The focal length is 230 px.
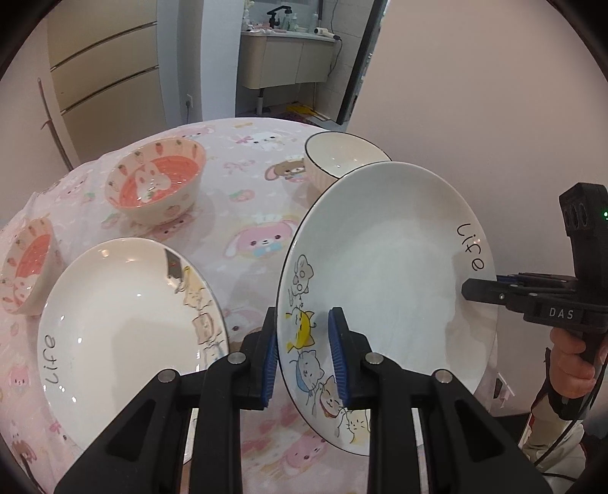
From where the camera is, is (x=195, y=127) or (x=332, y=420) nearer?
(x=332, y=420)

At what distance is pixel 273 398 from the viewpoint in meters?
0.165

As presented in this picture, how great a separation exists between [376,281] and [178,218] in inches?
8.69

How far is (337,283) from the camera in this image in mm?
137

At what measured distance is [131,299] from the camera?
0.174 meters

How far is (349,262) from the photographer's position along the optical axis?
14.3cm

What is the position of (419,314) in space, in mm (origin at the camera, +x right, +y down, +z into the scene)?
(88, 46, 156)

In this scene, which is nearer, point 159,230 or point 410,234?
point 410,234

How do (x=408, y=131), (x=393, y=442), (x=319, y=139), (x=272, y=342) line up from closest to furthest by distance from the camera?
1. (x=393, y=442)
2. (x=272, y=342)
3. (x=319, y=139)
4. (x=408, y=131)

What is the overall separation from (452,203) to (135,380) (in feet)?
1.000

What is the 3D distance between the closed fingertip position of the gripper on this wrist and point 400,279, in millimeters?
77

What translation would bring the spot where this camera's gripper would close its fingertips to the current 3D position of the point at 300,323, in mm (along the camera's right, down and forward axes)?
(-1, 0, -15)

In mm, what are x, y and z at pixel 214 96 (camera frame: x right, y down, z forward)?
(-521, -930, 1079)

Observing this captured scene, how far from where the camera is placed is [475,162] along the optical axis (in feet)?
1.151

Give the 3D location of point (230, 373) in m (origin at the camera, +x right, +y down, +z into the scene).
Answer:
(-0.024, 0.040, 0.068)

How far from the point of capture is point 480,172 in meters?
0.352

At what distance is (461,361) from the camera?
145 mm

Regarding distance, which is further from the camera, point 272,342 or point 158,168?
point 158,168

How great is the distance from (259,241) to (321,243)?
0.128m

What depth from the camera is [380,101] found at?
0.436m

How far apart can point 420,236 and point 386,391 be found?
0.441 feet

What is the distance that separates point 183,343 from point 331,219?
0.154 m

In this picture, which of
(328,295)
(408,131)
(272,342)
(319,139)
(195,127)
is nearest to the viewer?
(272,342)

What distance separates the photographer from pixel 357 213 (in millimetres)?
140

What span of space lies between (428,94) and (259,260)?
18.29 inches

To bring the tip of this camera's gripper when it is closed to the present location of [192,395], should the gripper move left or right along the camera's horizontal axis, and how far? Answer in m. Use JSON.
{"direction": "left", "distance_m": 0.037}

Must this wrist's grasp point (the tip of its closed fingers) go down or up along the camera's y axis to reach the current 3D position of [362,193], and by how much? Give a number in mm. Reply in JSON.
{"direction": "up", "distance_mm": 72}
